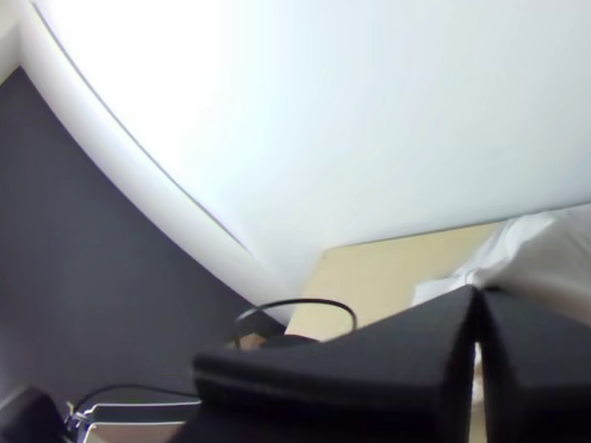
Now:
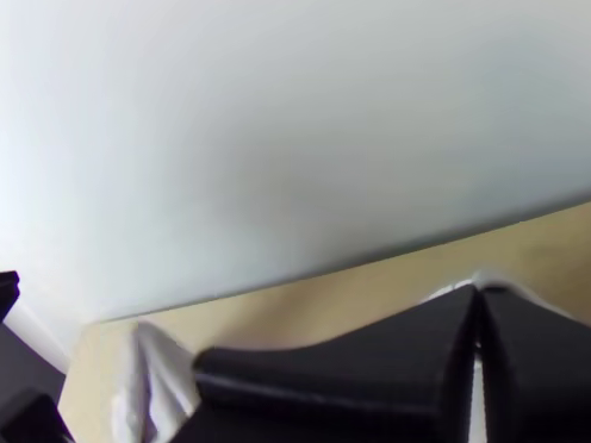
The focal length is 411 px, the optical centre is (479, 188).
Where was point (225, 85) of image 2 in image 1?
[569, 76]
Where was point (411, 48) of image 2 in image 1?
out of view
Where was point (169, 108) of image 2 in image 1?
[518, 86]
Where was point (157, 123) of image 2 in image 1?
[504, 94]
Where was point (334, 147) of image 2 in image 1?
out of view
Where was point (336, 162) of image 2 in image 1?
out of view
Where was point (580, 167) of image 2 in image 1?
out of view
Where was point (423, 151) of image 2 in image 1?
out of view
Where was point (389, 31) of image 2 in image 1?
out of view
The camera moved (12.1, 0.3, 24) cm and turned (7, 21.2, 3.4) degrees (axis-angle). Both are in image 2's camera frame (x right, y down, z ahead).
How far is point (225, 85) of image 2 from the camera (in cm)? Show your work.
Match in image 1: (569, 76)
Lens distortion: too large to triangulate
Depth by eye: about 27.8 cm
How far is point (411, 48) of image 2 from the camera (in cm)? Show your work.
Match in image 1: out of view, so can't triangulate
Depth by eye: about 28.3 cm
